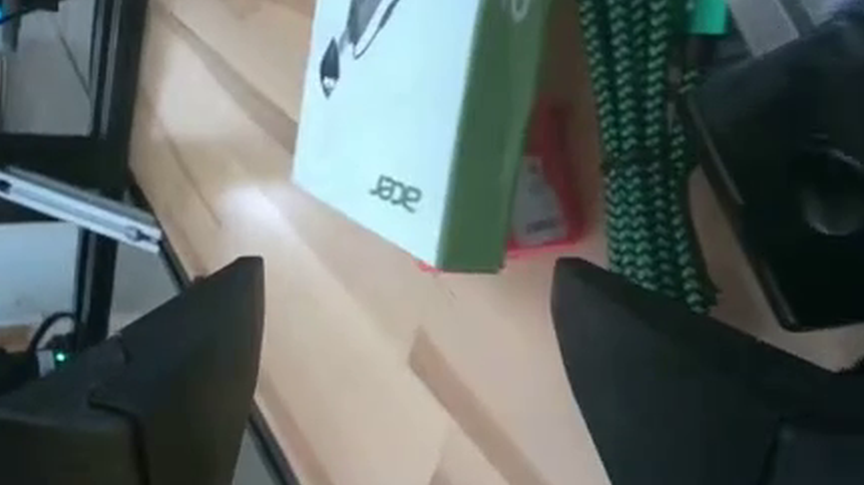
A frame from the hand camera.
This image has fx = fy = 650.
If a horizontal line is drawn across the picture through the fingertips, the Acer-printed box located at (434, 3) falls above it.
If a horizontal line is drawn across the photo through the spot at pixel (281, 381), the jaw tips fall above it.
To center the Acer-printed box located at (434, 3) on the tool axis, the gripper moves 0.006 metres right and 0.041 metres up.
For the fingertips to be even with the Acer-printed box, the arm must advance 0.038 metres.
